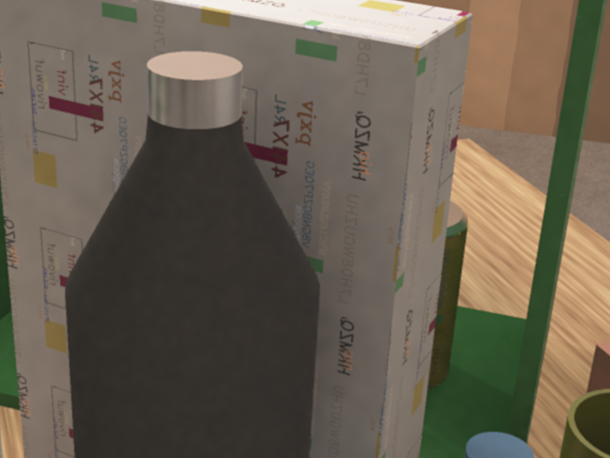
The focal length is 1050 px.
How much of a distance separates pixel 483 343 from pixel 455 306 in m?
0.088

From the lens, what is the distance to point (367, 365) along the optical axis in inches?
16.16

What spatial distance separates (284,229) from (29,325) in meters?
0.194

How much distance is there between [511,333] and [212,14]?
461 mm

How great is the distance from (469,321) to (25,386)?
0.380 metres

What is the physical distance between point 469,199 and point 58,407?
59.6cm

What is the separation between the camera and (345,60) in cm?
36.5

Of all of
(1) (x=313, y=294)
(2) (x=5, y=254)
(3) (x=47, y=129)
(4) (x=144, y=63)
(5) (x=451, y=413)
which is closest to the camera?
(1) (x=313, y=294)

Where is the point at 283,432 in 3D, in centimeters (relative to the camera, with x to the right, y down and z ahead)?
(-0.7, 6.9, 35.7)

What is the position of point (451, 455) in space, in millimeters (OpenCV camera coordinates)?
(90, 139, 640)

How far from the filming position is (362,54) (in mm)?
361

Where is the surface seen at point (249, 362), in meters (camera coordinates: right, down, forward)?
(-0.018, 0.043, 0.333)

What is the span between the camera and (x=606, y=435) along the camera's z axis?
54.2cm

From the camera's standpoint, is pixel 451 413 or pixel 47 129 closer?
pixel 47 129

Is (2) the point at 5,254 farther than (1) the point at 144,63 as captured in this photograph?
Yes

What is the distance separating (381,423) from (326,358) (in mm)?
34

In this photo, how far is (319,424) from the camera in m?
0.433

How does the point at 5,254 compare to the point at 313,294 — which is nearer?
the point at 313,294

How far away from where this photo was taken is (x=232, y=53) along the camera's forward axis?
0.385 meters

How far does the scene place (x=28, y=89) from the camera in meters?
0.437

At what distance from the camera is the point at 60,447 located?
516mm

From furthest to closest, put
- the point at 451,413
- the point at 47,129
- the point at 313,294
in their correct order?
1. the point at 451,413
2. the point at 47,129
3. the point at 313,294

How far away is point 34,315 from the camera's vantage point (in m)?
0.488
